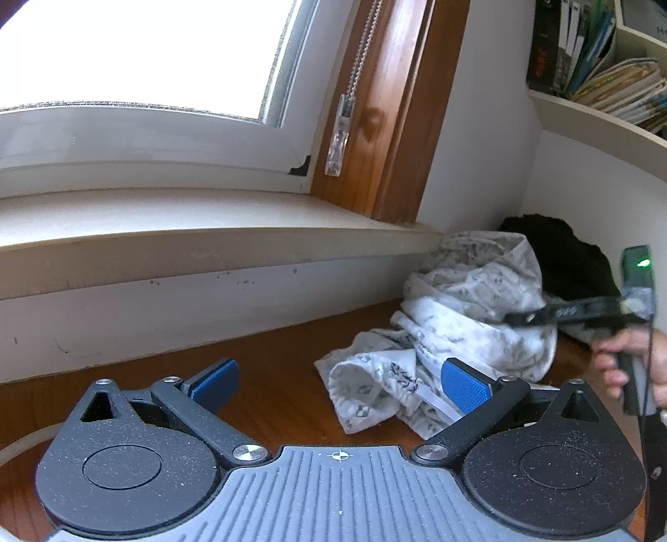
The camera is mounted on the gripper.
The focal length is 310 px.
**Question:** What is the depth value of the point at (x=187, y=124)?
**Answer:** roughly 0.234 metres

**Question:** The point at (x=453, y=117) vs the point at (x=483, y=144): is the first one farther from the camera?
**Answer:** nope

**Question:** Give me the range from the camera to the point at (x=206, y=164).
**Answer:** roughly 0.268 metres

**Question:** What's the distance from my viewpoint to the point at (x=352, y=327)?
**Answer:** roughly 0.345 metres

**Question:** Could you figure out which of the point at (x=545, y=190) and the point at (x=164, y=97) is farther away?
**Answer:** the point at (x=545, y=190)

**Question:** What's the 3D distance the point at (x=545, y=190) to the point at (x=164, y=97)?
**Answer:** roughly 0.844 metres

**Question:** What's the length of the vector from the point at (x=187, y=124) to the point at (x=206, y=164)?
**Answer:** roughly 0.047 metres

